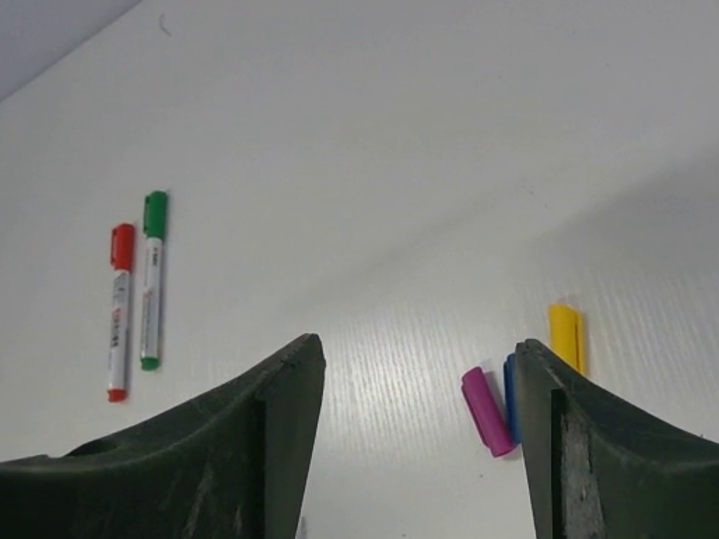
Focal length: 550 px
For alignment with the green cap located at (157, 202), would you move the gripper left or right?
Hmm, left.

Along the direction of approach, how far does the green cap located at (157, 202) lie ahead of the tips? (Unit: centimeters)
Estimated 23.0 cm.

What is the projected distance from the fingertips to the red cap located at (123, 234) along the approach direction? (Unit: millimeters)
216 mm ahead.

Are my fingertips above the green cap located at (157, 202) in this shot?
No.

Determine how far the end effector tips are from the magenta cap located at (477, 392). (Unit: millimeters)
The magenta cap located at (477, 392) is 121 mm away.

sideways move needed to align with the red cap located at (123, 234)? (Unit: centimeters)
Estimate: 24.4 cm to the left.

